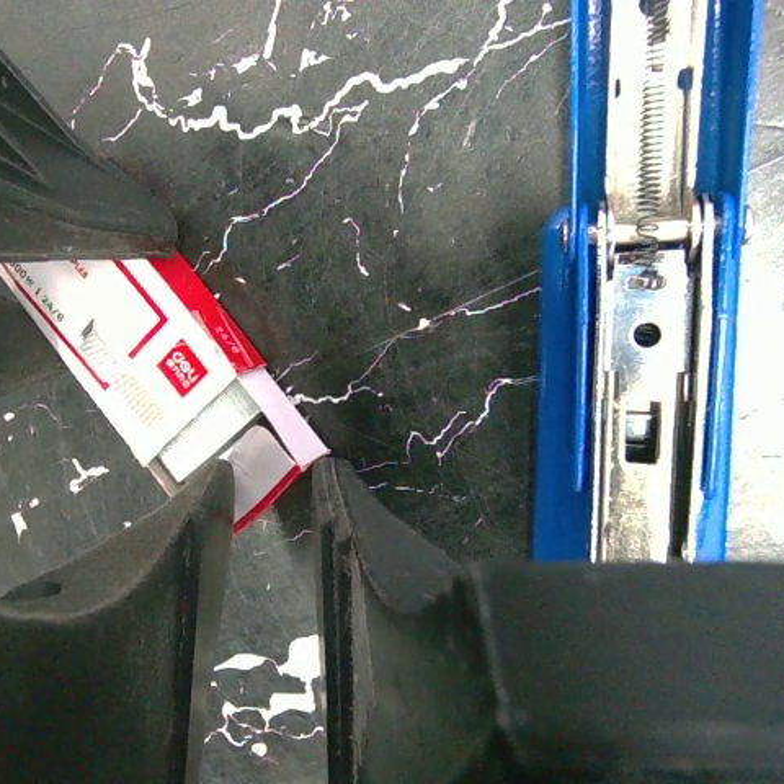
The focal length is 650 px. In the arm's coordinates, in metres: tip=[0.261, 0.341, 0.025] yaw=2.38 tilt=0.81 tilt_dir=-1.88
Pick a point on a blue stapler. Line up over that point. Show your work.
Blue stapler: at (645, 240)
Spot straight below the gripper: (273, 470)
Offset right in the image ≈ 0.072 m
Offset up in the image ≈ 0.049 m
Image right, in the arm's axes = (cos(yaw), sin(yaw)) = (cos(2.38), sin(2.38)) = (-0.724, 0.690)
Image up, in the arm's axes = (-sin(yaw), cos(yaw)) = (-0.690, -0.724)
Move = offset right · image right + offset up · image up = 0.072 · (-0.724, 0.690) + 0.049 · (-0.690, -0.724) = (-0.086, 0.014) m
Goal = tip + move = (0.261, 0.341) + (-0.086, 0.014) = (0.175, 0.355) m
Length of the move = √((-0.086)² + 0.014²) = 0.087 m
Lined up to begin with (within 0.02 m)? 0.087 ≥ 0.02, so no
